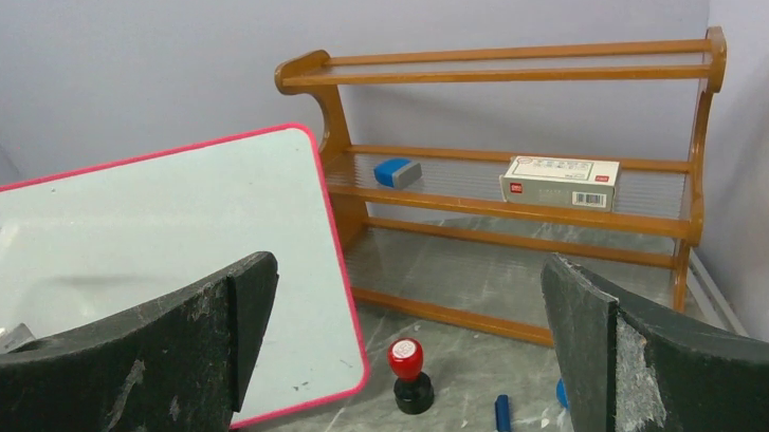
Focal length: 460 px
Prompt: Looking down the gripper's axis, how far ahead of the tips is the marker at (502, 414)?
A: 0.5 cm
B: 5.1 cm
C: 2.3 cm
D: 1.0 cm
Response: B

Prompt: I need to line up with the marker at (502, 414). How far sideways?
A: 8.0 cm left
B: 8.0 cm right
Response: B

